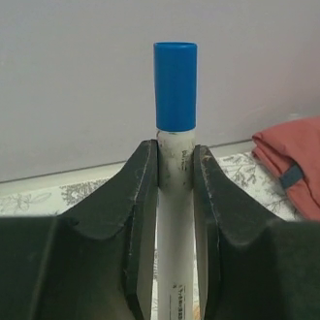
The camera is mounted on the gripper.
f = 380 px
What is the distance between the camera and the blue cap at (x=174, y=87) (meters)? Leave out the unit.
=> 0.131
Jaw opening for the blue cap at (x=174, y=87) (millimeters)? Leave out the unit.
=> 15
